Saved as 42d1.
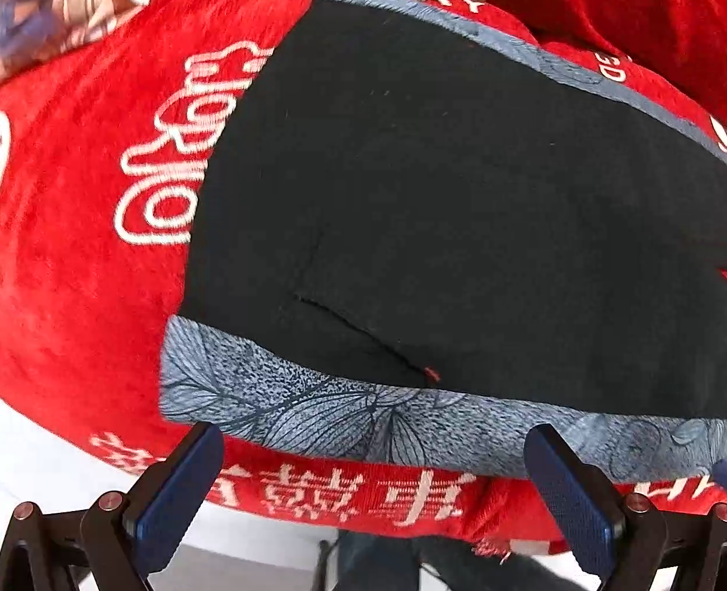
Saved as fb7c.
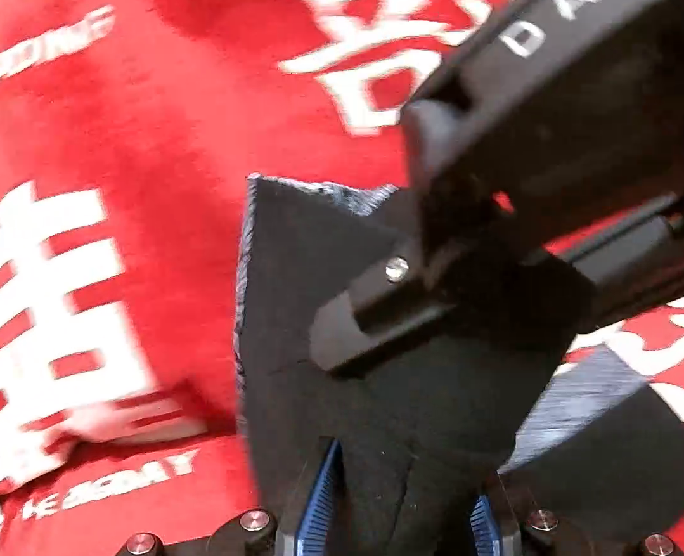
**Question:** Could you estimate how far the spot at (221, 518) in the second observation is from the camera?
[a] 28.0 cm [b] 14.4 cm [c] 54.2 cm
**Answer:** [a]

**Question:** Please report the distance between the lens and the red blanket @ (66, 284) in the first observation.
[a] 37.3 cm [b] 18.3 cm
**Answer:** [b]

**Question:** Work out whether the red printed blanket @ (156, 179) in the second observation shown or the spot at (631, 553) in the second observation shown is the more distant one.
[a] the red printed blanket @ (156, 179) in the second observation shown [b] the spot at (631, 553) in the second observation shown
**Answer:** [a]

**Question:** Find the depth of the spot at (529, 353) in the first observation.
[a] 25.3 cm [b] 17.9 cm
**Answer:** [b]

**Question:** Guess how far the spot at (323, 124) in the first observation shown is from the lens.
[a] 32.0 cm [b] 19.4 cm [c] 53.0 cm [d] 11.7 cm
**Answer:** [b]

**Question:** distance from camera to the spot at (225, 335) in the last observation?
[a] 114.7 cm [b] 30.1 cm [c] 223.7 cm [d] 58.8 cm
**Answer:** [b]

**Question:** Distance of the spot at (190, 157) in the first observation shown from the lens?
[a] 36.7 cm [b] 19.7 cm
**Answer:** [b]

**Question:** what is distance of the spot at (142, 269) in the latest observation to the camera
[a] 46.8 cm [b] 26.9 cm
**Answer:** [b]

